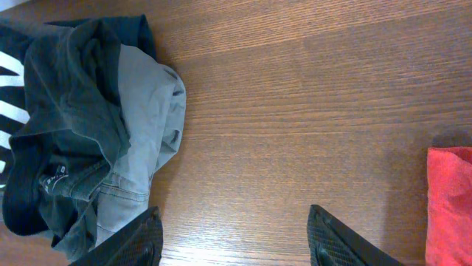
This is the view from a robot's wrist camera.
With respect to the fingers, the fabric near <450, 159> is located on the right.
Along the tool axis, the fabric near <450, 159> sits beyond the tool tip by 4.1 in.
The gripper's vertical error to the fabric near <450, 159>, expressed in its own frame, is 1.5 in down.
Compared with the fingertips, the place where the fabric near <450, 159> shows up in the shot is higher.
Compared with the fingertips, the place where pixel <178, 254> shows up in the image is lower.
